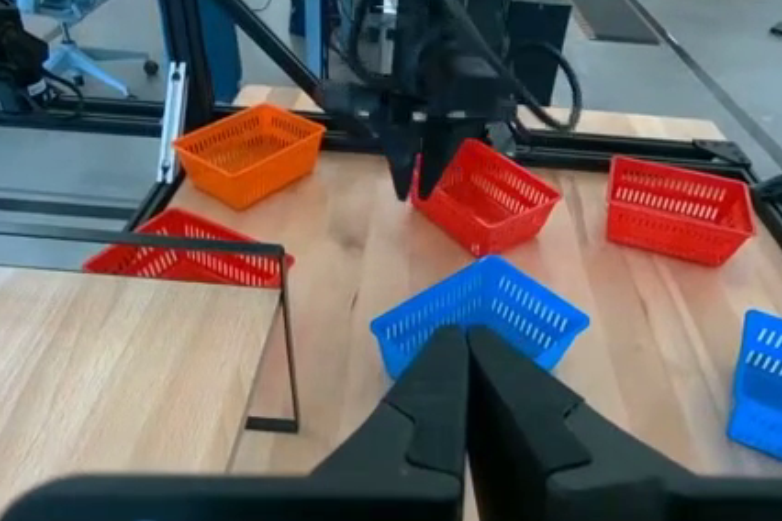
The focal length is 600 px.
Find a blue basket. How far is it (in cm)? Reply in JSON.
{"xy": [485, 296], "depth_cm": 56.5}
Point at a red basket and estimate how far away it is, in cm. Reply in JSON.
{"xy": [491, 204], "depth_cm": 70.6}
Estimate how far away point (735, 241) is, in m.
0.624
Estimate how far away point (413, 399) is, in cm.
7.8
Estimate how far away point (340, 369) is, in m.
0.516
